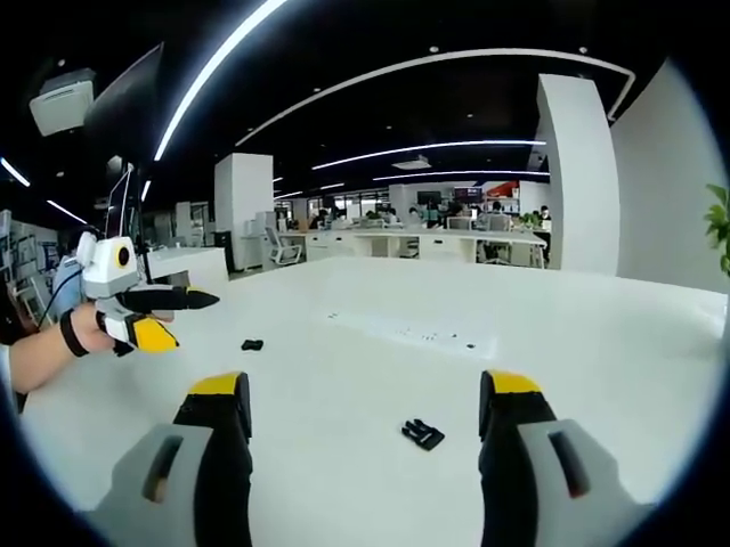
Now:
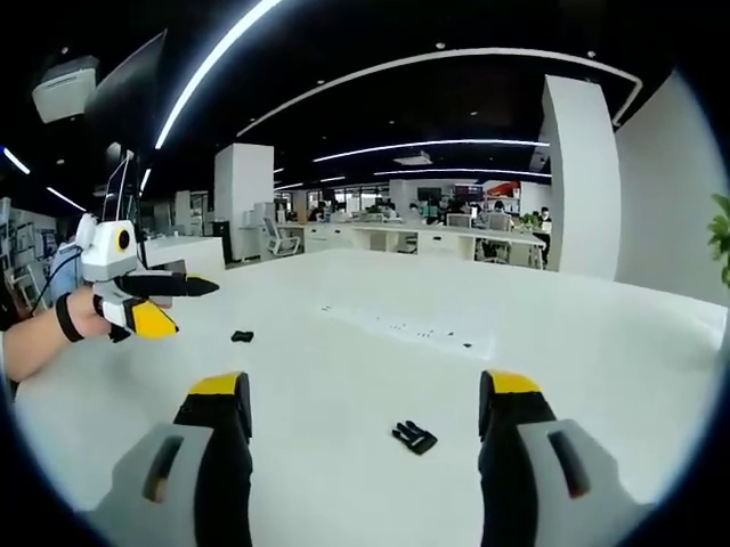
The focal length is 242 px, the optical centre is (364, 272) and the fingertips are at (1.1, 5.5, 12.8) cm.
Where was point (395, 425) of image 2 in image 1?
[404, 423]
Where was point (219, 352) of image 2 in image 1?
[224, 362]
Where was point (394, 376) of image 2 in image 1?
[399, 378]
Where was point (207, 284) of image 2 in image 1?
[207, 297]
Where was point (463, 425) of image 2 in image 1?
[467, 422]
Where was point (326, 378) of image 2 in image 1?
[333, 383]
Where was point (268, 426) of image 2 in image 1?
[270, 429]
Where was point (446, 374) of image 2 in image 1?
[449, 374]
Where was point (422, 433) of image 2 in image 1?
[430, 430]
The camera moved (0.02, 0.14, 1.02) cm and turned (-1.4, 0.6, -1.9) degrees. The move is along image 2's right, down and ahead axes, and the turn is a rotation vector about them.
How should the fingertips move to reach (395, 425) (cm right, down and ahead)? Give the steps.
In image 1: (404, 423)
Lens distortion: too large to triangulate
Estimated depth: about 17.1 cm
Right of the camera: about 2.6 cm
Down from the camera: about 12.8 cm
Offset = (right, down, depth) - fingertips = (2.6, 12.8, 17.1) - (1.1, 5.5, 12.8) = (1.5, 7.3, 4.3) cm
Between the fingers? no
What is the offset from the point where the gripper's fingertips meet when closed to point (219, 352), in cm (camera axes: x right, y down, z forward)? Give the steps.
In image 1: (224, 362)
Lens distortion: too large to triangulate
Estimated depth: about 26.4 cm
Right of the camera: about -19.0 cm
Down from the camera: about 10.6 cm
Offset = (right, down, depth) - fingertips = (-19.0, 10.6, 26.4) - (1.1, 5.5, 12.8) = (-20.1, 5.1, 13.6) cm
Between the fingers? no
